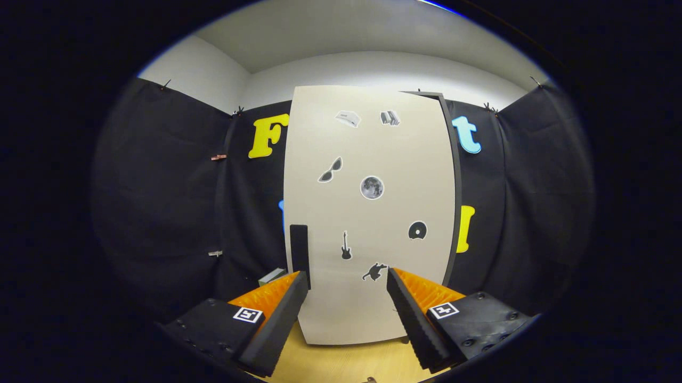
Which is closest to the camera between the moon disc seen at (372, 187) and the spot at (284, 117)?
the moon disc seen at (372, 187)

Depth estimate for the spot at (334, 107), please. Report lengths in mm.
317 millimeters

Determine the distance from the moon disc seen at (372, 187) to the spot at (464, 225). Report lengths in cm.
80.0 centimeters

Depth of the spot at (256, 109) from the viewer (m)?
0.955 meters

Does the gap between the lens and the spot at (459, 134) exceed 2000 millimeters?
no

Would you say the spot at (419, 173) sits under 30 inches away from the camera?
yes

